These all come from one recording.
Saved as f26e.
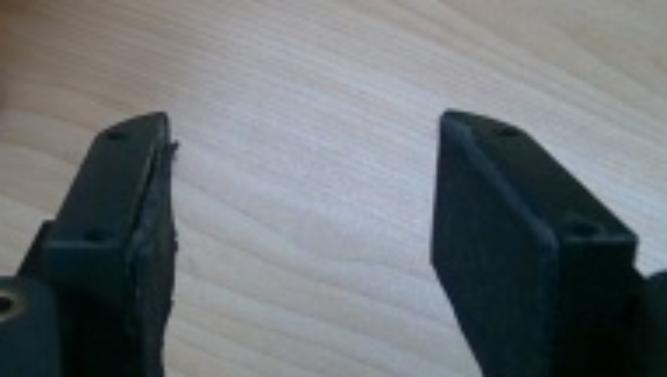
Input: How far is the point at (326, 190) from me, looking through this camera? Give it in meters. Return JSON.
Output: {"value_m": 0.251}
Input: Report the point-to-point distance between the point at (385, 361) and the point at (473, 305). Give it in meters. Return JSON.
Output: {"value_m": 0.141}
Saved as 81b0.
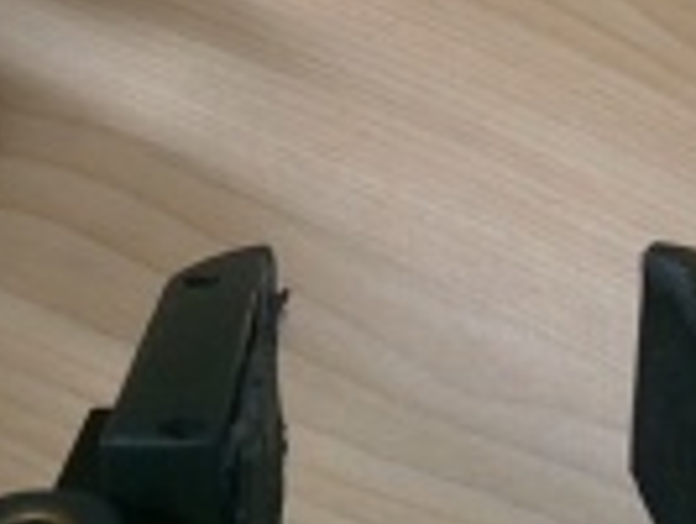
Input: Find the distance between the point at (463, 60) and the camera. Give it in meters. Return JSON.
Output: {"value_m": 0.278}
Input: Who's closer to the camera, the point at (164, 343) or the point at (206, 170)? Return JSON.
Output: {"value": "point at (164, 343)"}
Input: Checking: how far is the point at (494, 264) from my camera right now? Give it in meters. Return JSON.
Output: {"value_m": 0.254}
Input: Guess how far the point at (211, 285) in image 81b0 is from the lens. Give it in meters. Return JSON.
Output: {"value_m": 0.104}
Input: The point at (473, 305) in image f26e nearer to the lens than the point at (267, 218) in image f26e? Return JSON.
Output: {"value": true}
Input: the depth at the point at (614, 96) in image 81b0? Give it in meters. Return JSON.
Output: {"value_m": 0.272}
